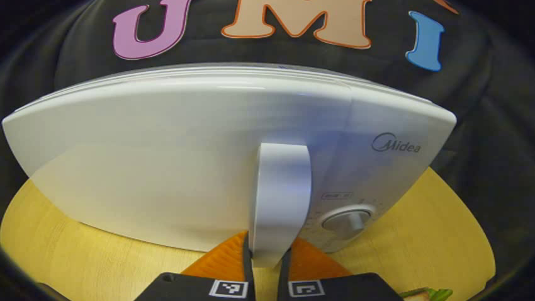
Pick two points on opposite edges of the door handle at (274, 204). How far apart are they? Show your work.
Physical span ≈ 2.4 cm
Edges: (254, 202), (308, 209)
Span in the image = √((308 - 254)² + (209 - 202)²) = 54 px
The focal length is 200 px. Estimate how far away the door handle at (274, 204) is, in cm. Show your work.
Distance from the camera = focal length · physical span / span in the image = 200 · 2.4 / 54 = 8.9 cm
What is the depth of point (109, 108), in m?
0.08
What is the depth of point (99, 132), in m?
0.09
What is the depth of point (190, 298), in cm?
6.8
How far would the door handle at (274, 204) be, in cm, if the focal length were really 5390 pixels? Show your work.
Distance from the camera = focal length · physical span / span in the image = 5390 · 2.4 / 54 = 239.6 cm
